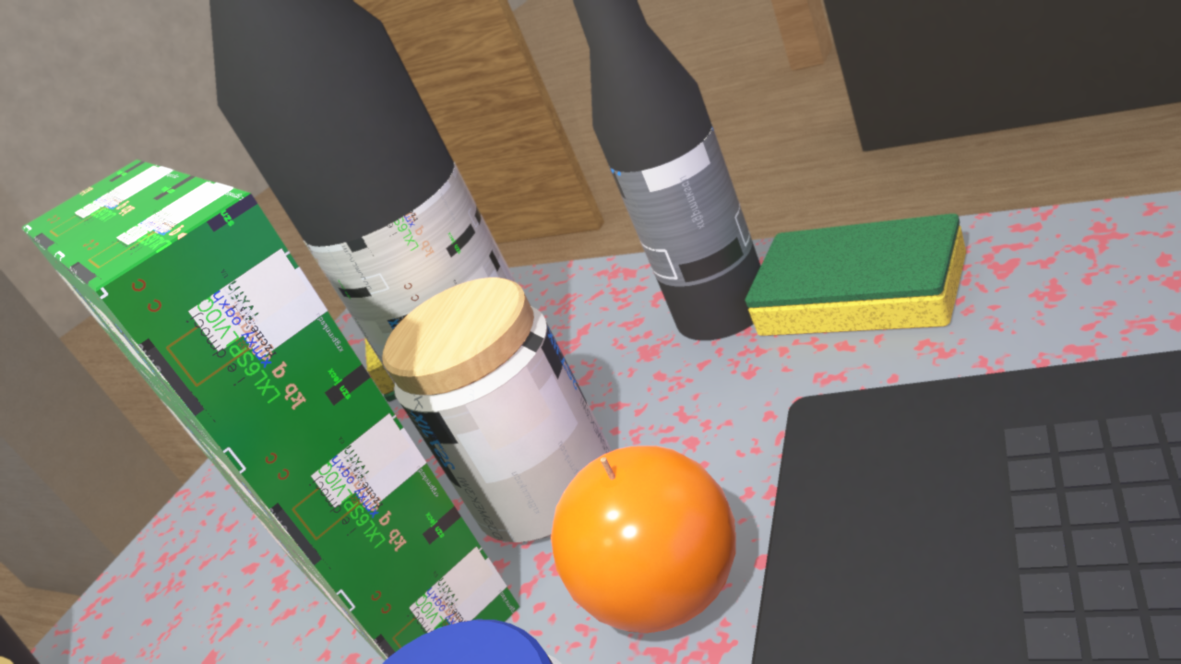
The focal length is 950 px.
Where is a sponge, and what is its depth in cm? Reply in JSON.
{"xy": [860, 278], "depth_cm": 50.2}
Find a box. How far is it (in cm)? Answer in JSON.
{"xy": [272, 396], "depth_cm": 34.8}
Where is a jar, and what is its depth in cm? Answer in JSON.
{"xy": [495, 404], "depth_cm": 42.5}
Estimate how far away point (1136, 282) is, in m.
0.459
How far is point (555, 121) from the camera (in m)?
2.246
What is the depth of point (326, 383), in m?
0.359
